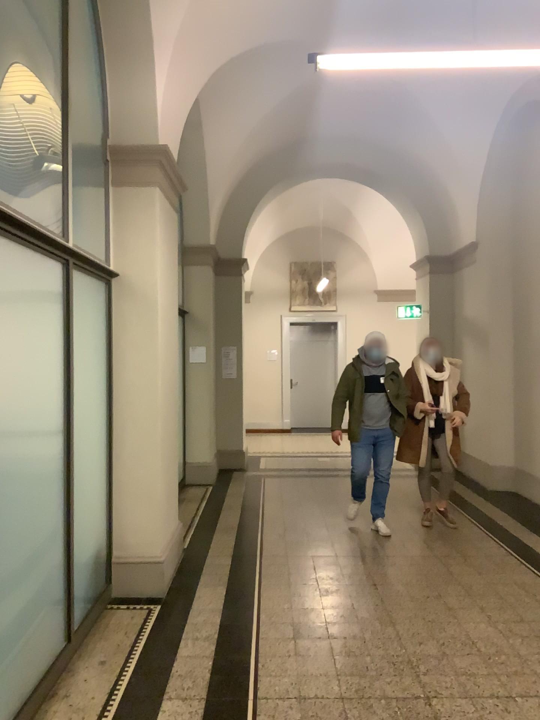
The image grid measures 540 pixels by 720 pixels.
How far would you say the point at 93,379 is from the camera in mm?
3898

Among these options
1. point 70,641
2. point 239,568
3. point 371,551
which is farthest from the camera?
point 371,551

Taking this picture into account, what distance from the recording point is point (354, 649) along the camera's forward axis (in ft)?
10.6

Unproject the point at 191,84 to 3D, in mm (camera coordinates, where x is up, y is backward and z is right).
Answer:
(2138, -4777, -620)

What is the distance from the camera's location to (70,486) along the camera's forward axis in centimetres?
314

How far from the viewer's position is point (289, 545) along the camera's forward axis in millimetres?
4984

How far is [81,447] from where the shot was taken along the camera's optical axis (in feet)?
11.9

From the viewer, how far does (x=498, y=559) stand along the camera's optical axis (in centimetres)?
464

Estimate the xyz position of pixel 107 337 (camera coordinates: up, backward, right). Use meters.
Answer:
(0.10, -4.14, -1.12)

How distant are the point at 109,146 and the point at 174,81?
2.98 feet

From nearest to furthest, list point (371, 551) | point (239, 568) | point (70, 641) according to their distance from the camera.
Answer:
1. point (70, 641)
2. point (239, 568)
3. point (371, 551)

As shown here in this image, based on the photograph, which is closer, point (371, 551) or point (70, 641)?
point (70, 641)

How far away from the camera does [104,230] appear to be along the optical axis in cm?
403

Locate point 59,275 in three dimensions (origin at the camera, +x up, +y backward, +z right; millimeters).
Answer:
(383, -2996, -1051)

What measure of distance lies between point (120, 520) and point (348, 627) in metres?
1.66

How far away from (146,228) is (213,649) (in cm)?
266

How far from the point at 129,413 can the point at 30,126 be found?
2007 mm

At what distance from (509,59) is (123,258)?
103 inches

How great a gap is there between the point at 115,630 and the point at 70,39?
3.40m

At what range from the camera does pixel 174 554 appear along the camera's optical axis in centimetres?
445

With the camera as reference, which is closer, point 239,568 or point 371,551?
point 239,568

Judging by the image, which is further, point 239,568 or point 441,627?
point 239,568

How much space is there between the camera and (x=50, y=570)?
2924mm
